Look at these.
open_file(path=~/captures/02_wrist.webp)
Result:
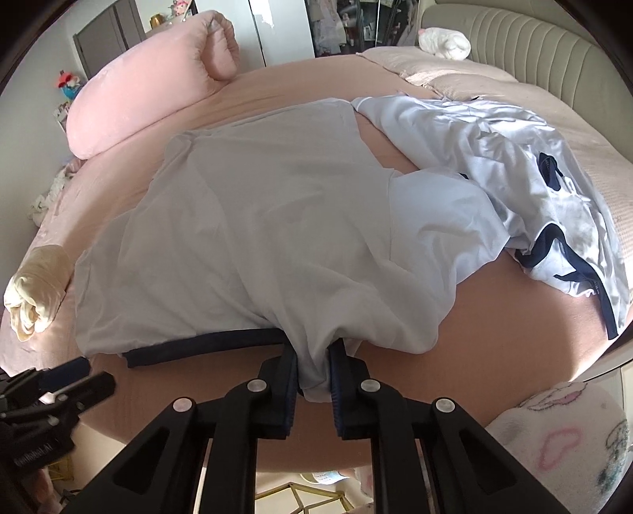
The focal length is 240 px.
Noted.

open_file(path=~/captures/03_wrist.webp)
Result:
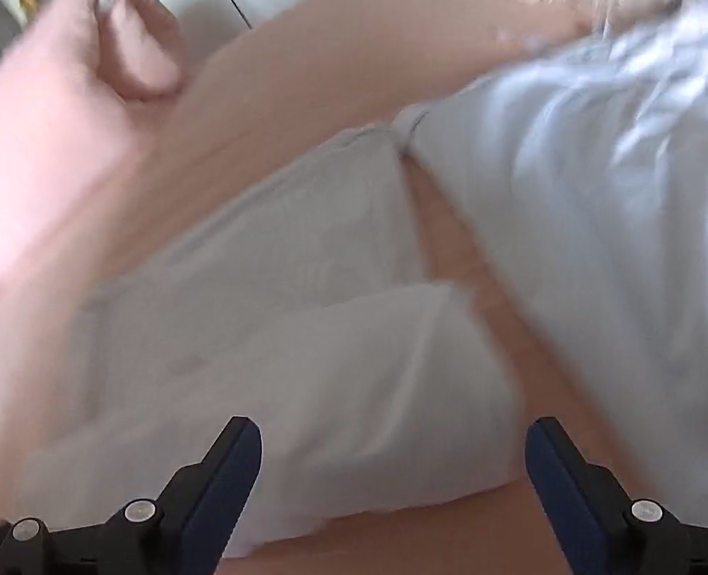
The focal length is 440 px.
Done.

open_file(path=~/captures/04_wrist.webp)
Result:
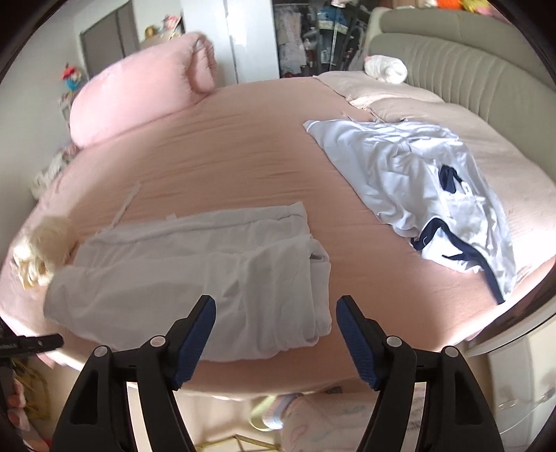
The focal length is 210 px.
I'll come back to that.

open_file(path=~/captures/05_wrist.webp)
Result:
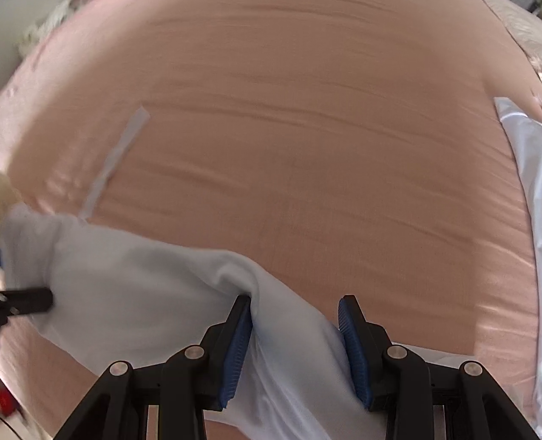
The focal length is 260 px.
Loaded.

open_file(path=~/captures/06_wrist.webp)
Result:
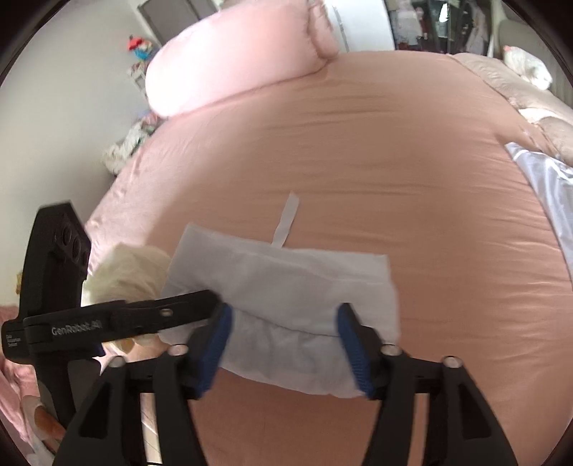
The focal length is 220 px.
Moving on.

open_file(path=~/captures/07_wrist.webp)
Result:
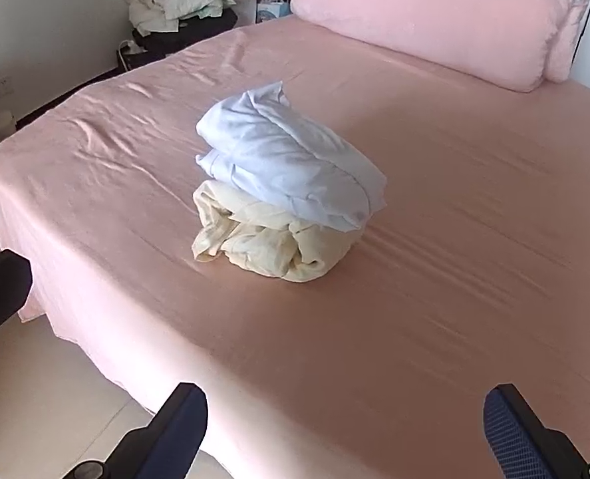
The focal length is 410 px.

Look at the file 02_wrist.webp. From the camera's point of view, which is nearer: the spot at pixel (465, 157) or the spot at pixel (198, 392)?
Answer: The spot at pixel (198, 392) is closer to the camera.
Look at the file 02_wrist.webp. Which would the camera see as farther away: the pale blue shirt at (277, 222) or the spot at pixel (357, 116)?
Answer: the spot at pixel (357, 116)
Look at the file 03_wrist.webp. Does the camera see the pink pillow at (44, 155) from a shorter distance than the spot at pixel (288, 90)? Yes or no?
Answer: no
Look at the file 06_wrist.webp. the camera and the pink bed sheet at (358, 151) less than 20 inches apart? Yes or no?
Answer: yes
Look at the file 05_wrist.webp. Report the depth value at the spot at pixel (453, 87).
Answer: About 8.2 inches.
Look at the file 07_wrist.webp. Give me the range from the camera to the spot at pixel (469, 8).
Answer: It's 31.6 inches away.
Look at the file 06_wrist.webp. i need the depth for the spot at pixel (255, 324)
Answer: It's 5.4 inches away.
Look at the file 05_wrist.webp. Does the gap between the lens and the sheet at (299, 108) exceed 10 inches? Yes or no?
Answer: no
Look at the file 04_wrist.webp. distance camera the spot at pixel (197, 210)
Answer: The spot at pixel (197, 210) sits about 11.6 inches away.
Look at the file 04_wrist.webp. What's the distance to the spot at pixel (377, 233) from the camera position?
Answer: 9.0 inches.
